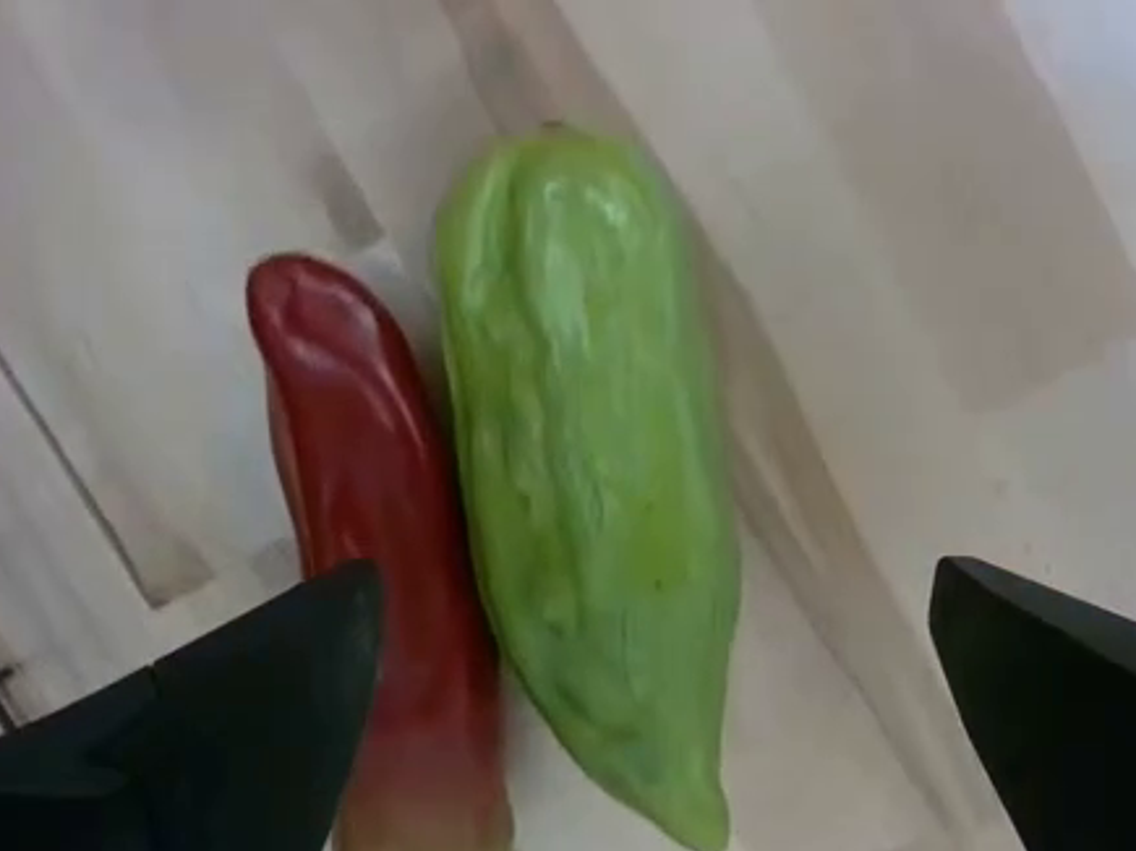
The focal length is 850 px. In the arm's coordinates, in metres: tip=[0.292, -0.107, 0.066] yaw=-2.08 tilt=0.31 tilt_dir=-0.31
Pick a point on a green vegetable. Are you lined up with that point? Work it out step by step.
Green vegetable: pixel (591, 492)
Where the gripper would land: (673, 561)
Error right in the picture ≈ -0.014 m
Error up in the picture ≈ 0.012 m
Picture right, in the arm's axes = (cos(yaw), sin(yaw)) = (cos(-2.08), sin(-2.08)) = (-0.487, -0.873)
Picture up, in the arm's axes = (-sin(yaw), cos(yaw)) = (0.873, -0.487)
Move = error right × picture right + error up × picture up = -0.014 × (-0.487, -0.873) + 0.012 × (0.873, -0.487) = (0.017, 0.006) m
Target = tip + move = (0.292, -0.107) + (0.017, 0.006) = (0.309, -0.101) m
Length of the move = √(0.017² + 0.006²) = 0.018 m
Lined up (within 0.02 m)? 0.018 < 0.02, so yes
